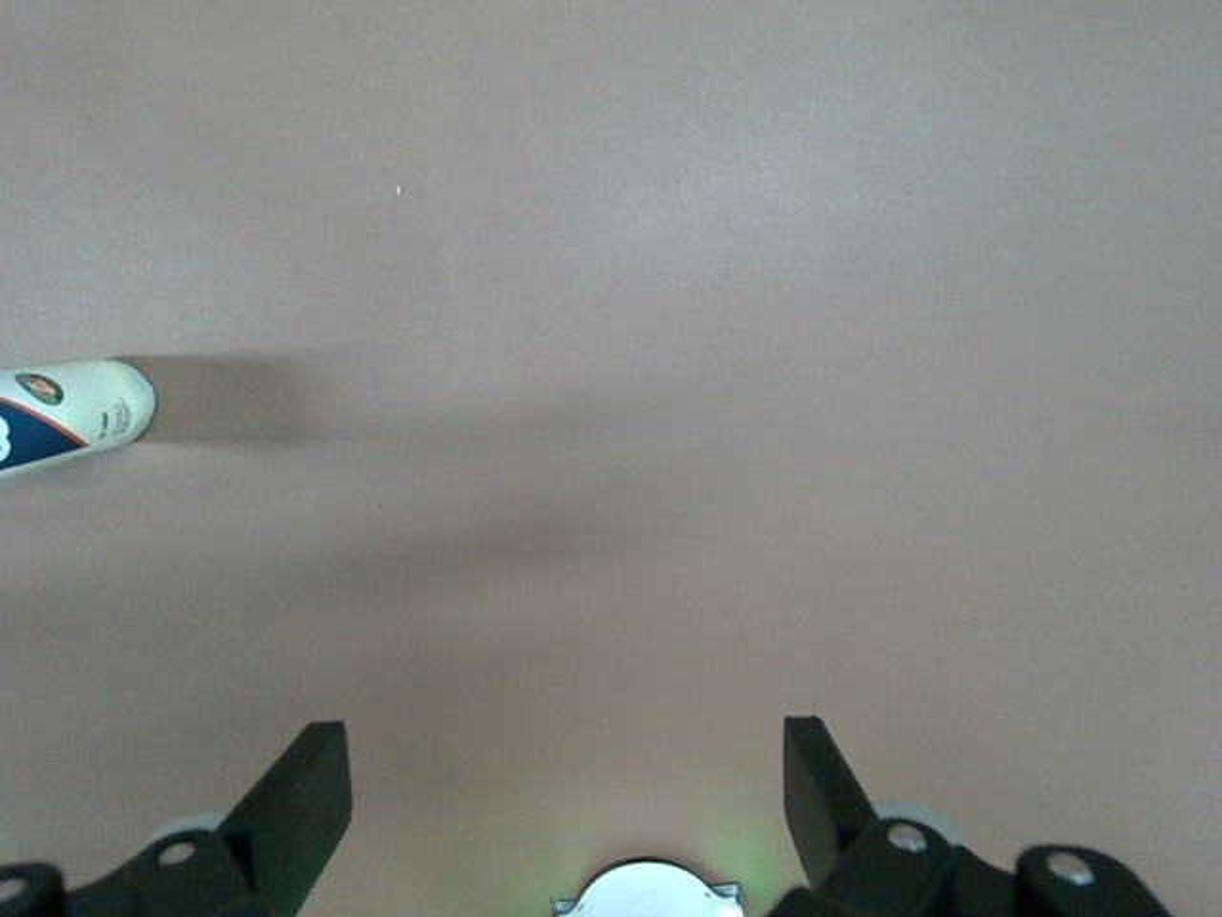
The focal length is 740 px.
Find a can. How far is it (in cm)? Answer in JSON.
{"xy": [67, 421], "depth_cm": 50.5}
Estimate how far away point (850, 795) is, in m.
0.116
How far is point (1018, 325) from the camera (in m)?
0.599
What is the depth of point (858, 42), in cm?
55.3
